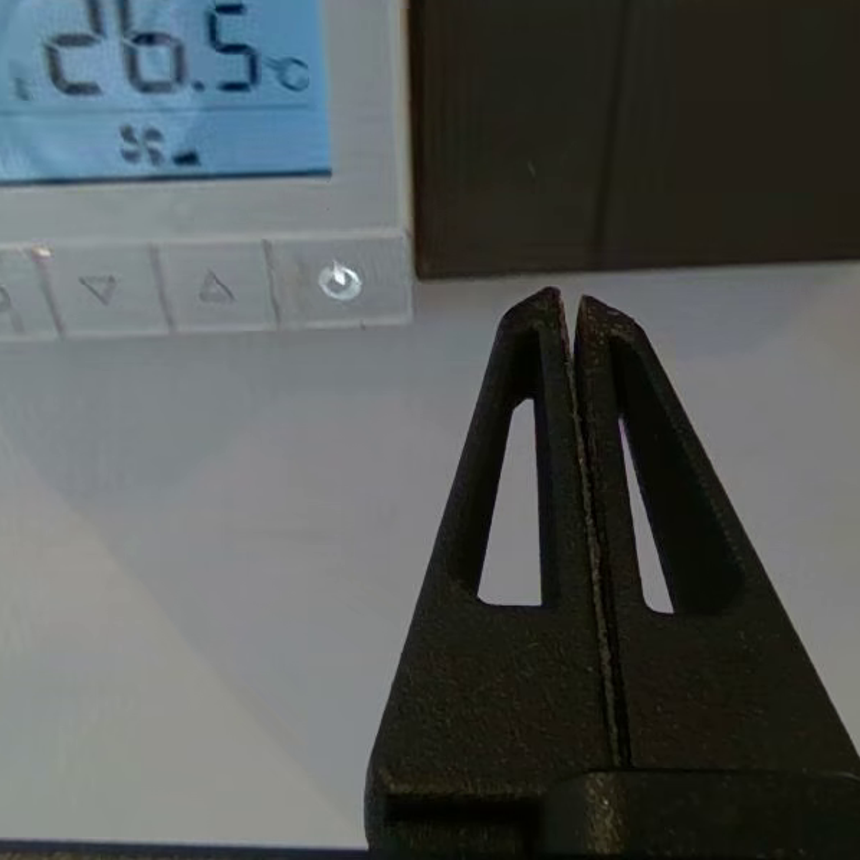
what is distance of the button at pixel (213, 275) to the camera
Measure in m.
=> 0.140
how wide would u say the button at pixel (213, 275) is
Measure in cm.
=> 1.5
